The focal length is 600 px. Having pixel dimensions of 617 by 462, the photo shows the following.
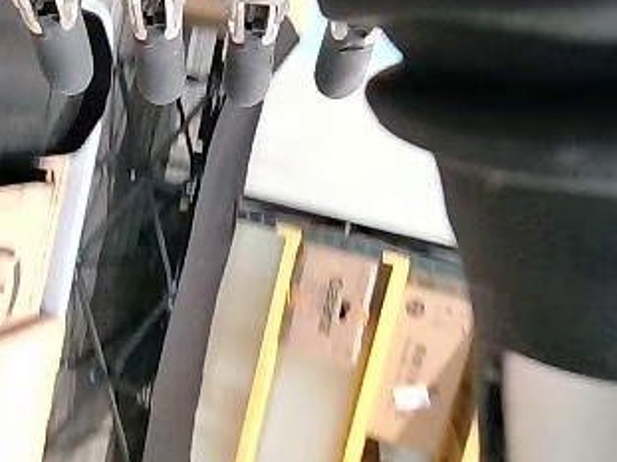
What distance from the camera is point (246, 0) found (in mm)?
135

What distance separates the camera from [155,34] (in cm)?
15.6

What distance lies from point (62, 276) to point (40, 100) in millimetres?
211

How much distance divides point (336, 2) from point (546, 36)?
0.96 inches

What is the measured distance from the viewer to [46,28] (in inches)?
5.45

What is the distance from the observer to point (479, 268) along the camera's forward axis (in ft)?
0.203

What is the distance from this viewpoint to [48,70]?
155 mm

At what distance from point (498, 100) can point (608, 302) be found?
0.74 inches

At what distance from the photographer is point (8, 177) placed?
1.446 feet

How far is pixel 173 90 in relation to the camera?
182 millimetres

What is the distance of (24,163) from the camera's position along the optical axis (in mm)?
454

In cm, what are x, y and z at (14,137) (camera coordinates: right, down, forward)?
(-22.4, -7.1, 42.9)

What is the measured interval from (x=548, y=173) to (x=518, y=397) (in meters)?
0.022

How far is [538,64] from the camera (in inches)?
2.09

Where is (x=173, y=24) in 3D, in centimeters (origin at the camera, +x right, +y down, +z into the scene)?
(-3.6, -5.6, 15.5)

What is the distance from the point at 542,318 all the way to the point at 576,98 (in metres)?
0.019

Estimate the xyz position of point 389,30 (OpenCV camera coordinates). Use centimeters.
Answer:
(0.9, -2.1, 6.5)
